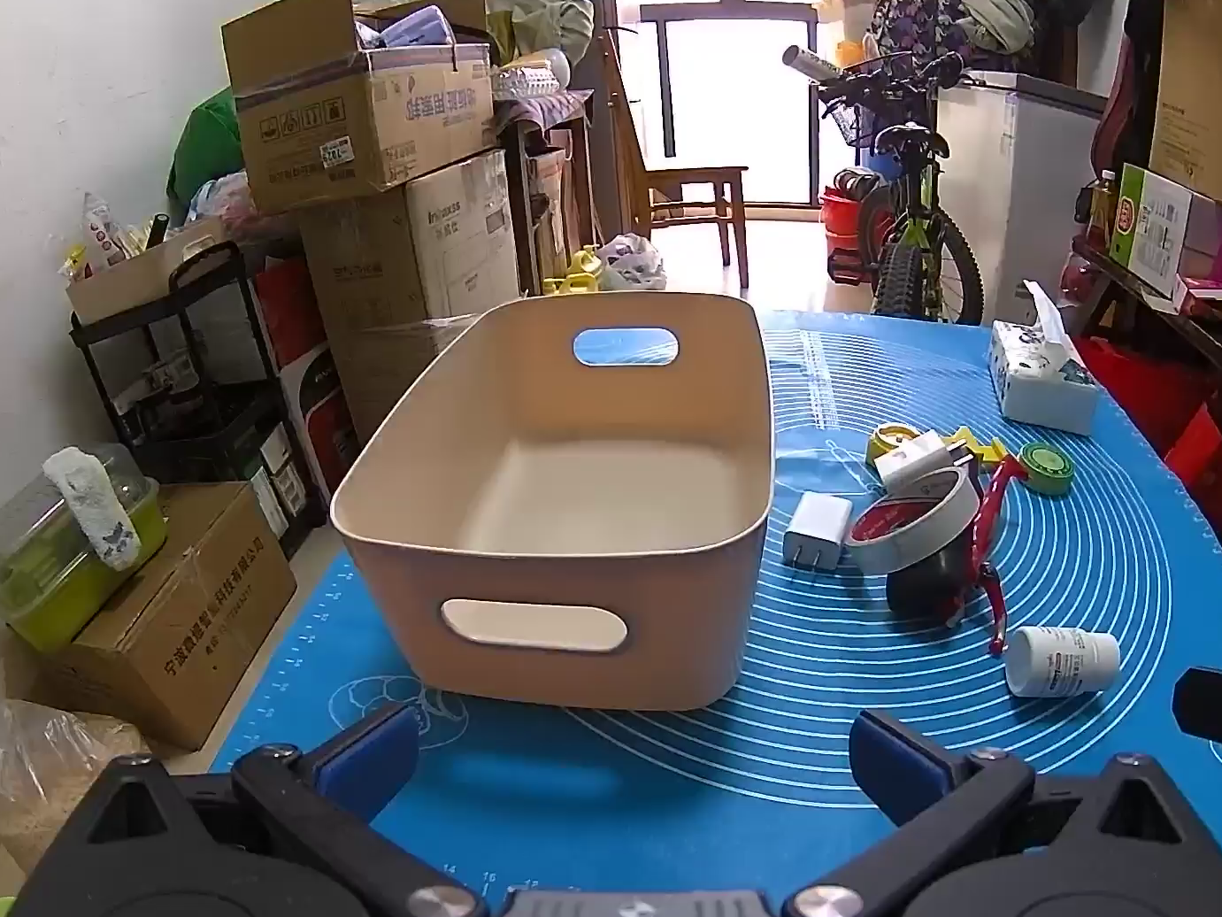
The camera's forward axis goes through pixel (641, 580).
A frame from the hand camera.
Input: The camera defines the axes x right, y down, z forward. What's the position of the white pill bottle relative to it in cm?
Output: 22.0, 5.4, 28.6
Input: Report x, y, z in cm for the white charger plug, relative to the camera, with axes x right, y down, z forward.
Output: 11.0, -1.7, 39.6
